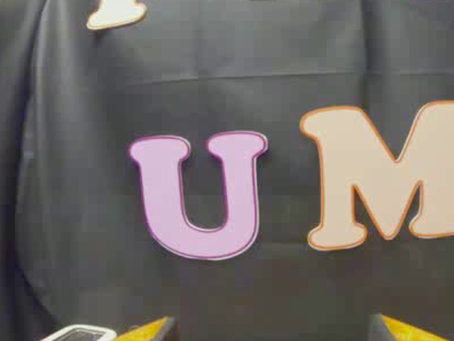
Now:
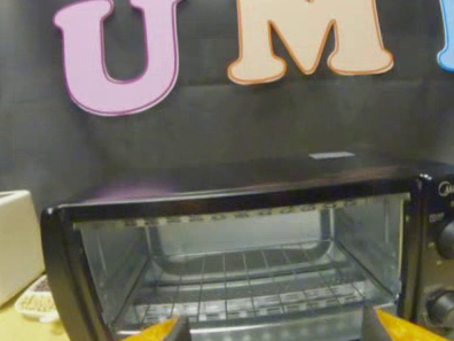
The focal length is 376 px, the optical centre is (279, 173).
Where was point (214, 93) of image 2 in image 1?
[295, 250]
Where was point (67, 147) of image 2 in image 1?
[150, 275]
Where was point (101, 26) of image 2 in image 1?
[179, 169]
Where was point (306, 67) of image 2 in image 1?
[387, 233]
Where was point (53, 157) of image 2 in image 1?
[137, 282]
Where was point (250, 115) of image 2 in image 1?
[328, 272]
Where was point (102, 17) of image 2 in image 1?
[180, 159]
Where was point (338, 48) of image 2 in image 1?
[422, 212]
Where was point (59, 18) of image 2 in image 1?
[135, 151]
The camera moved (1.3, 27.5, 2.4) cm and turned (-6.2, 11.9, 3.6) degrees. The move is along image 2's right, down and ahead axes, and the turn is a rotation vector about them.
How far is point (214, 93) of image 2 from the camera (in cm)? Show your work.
In image 1: (295, 250)
Lens distortion: too large to triangulate
Estimated depth ~ 70.2 cm
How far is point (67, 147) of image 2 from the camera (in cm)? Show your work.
In image 1: (150, 275)
Lens distortion: too large to triangulate
Estimated depth ~ 68.7 cm
